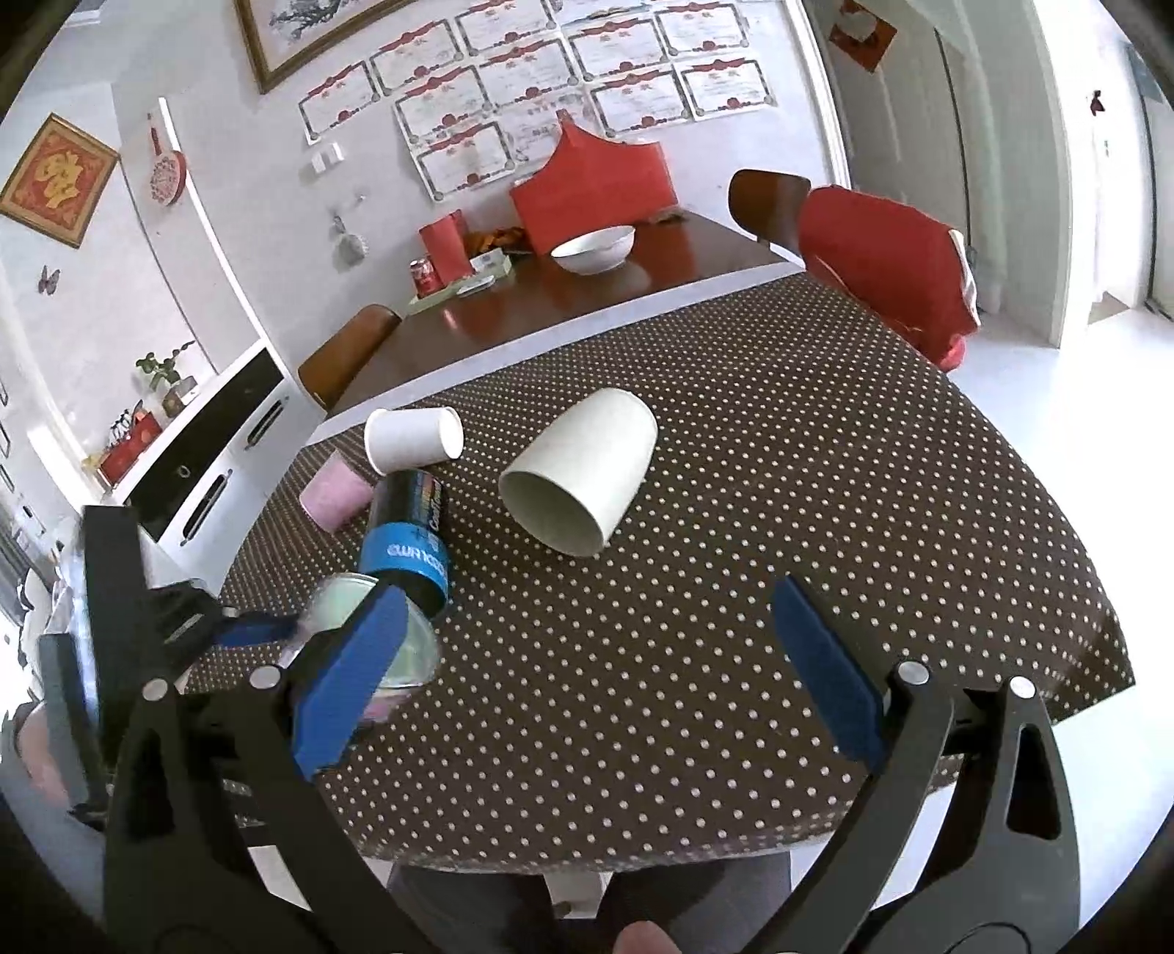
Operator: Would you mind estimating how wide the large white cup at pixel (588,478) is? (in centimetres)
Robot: 7.6 cm
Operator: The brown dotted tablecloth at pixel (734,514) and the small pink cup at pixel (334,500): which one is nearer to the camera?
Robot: The brown dotted tablecloth
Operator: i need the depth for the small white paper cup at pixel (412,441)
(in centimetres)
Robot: 43.3 cm
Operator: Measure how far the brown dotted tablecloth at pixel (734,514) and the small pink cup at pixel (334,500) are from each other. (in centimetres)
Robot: 37.8 cm
